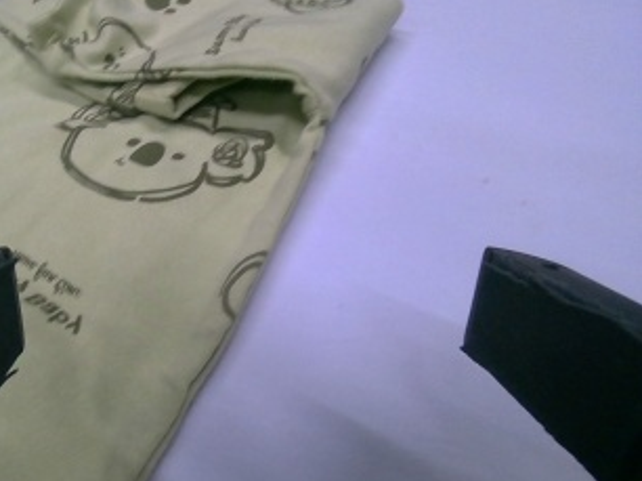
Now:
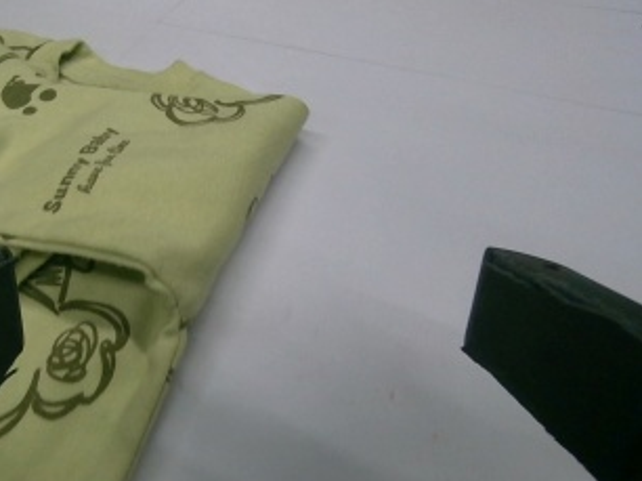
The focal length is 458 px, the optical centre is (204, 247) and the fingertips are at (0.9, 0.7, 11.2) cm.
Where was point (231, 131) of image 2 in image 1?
[345, 11]
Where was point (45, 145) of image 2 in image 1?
[190, 28]
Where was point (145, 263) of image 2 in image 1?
[296, 73]
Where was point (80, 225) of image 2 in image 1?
[240, 56]
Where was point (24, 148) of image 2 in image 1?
[172, 31]
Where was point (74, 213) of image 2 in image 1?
[232, 51]
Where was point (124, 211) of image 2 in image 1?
[272, 49]
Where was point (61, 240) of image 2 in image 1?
[226, 65]
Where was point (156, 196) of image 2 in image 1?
[294, 43]
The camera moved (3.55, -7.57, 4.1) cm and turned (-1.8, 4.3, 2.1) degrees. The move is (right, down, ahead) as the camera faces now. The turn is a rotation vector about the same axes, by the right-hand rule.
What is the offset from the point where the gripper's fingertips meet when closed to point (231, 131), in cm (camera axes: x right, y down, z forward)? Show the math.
Match in image 1: (345, 11)
Lens distortion: small
With the camera's turn undone = (345, 11) rotated by (1.8, -4.3, -2.1) degrees = (301, -7)
Disparity in y = -7 - 131 = -138 px
Pixels from centre = -7 - 247 = -254 px
Depth = (focal length × move down - pixels from centre × move ahead) / disparity = (458 × (-7.57) - (-254) × 4.1) / (-138) = (-3467.06 - (-1041.4)) / (-138) = -2425.66 / (-138) = 17.6 cm
Right of the camera = (x - centre x) × depth / focal length = (231 - 204) × 17.6 / 458 = 1.0 cm
Down from the camera = (y - centre y) × depth / focal length = (131 - 247) × 17.6 / 458 = -4.5 cm
Offset = (right, down, depth) - fingertips = (1.0, -4.5, 17.6) - (0.9, 0.7, 11.2) = (0.1, -5.2, 6.4) cm
Between the fingers? no
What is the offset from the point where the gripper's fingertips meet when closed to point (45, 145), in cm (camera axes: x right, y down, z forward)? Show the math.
Match in image 1: (190, 28)
Lens distortion: small
With the camera's turn undone = (190, 28) rotated by (1.8, -4.3, -2.1) degrees = (146, 10)
Disparity in y = 10 - 145 = -135 px
Pixels from centre = 10 - 247 = -237 px
Depth = (focal length × move down - pixels from centre × move ahead) / disparity = (458 × (-7.57) - (-237) × 4.1) / (-135) = (-3467.06 - (-971.7)) / (-135) = -2495.36 / (-135) = 18.5 cm
Right of the camera = (x - centre x) × depth / focal length = (45 - 204) × 18.5 / 458 = -6.4 cm
Down from the camera = (y - centre y) × depth / focal length = (145 - 247) × 18.5 / 458 = -4.1 cm
Offset = (right, down, depth) - fingertips = (-6.4, -4.1, 18.5) - (0.9, 0.7, 11.2) = (-7.3, -4.8, 7.3) cm
Between the fingers? no
